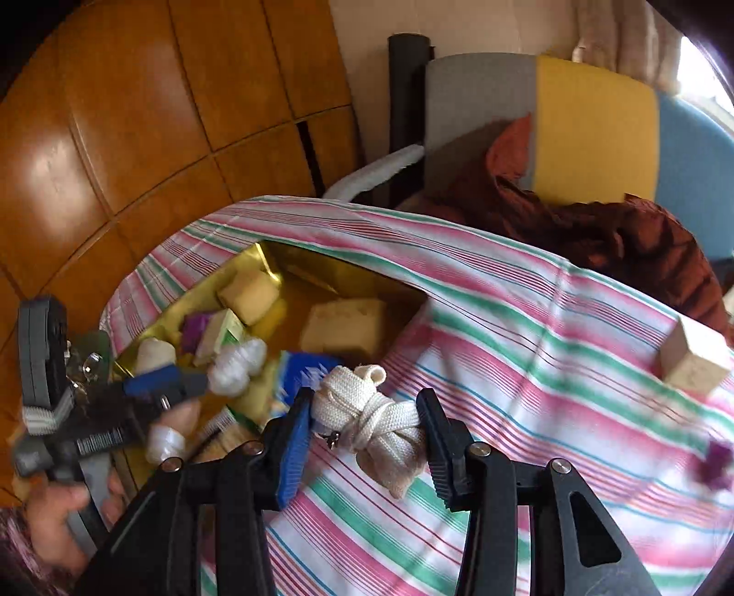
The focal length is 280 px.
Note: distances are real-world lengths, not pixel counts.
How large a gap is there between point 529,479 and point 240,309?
0.30 m

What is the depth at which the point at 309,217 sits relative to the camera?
1.629 ft

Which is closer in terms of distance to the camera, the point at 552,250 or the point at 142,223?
the point at 552,250

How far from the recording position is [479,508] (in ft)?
0.18

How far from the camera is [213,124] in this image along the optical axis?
0.66 meters

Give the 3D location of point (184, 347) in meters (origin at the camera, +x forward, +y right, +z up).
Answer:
(0.282, -0.213, -0.032)

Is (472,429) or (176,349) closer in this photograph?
(472,429)

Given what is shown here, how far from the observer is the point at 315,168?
107.3cm

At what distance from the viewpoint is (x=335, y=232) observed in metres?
0.42

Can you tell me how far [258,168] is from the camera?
882 mm

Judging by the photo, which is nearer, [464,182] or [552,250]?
[552,250]

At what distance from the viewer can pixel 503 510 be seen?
0.05 metres

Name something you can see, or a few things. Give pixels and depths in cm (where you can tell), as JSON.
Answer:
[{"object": "tray", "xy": [275, 257], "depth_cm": 37.0}, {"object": "white box", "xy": [693, 358]}, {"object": "dark red garment", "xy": [620, 239]}, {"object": "purple packet", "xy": [716, 463]}, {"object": "striped tablecloth", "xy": [528, 367], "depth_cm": 20.9}, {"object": "knotted white rope", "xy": [372, 415]}]

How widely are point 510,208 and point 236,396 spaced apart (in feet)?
1.88

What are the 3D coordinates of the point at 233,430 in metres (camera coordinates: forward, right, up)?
(0.187, -0.100, -0.084)

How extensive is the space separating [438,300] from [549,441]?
6.62 inches

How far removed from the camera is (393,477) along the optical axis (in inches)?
3.59

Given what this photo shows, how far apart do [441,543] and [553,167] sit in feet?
2.84
